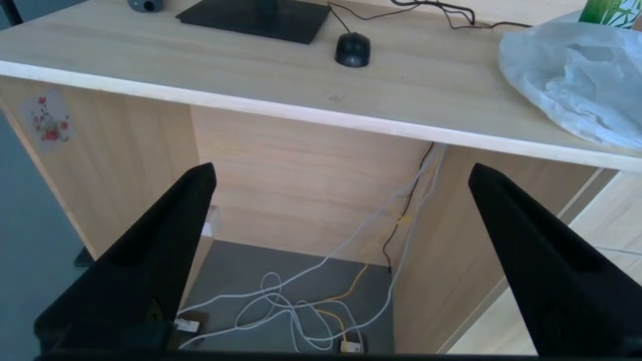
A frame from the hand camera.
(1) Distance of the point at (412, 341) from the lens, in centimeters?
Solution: Roughly 92.2 centimeters from the viewpoint.
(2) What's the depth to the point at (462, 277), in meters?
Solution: Depth: 0.689 meters.
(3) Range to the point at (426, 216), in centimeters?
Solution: Estimated at 94.1 centimeters.
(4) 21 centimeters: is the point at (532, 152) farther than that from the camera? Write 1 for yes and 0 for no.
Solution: 1
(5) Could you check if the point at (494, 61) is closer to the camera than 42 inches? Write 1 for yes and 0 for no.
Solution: 1
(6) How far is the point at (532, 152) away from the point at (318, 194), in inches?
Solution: My estimate is 29.0 inches.
